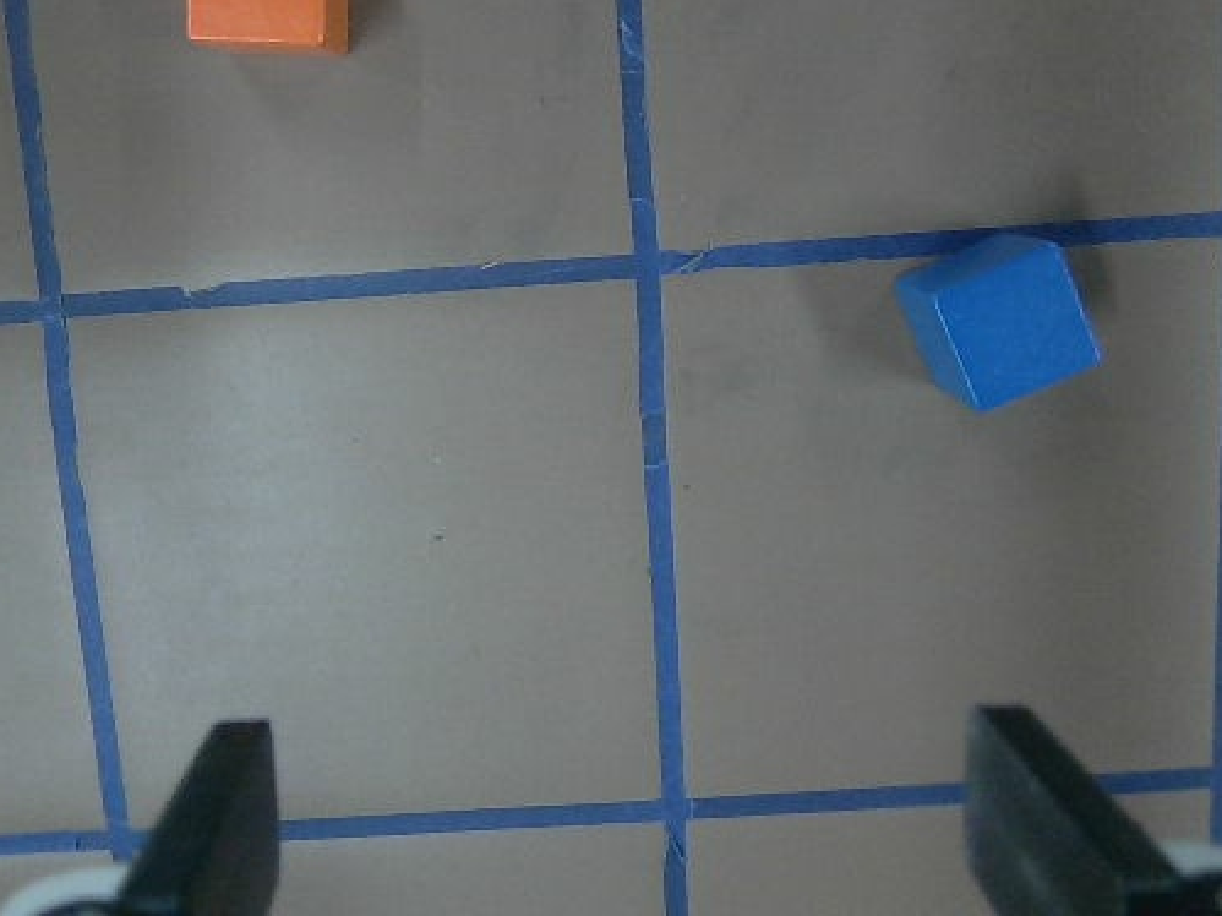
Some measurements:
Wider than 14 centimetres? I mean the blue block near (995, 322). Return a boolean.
False

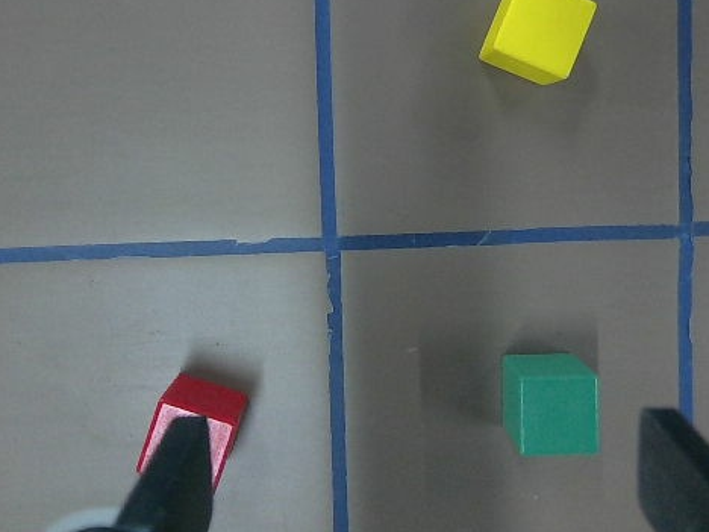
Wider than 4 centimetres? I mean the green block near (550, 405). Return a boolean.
True

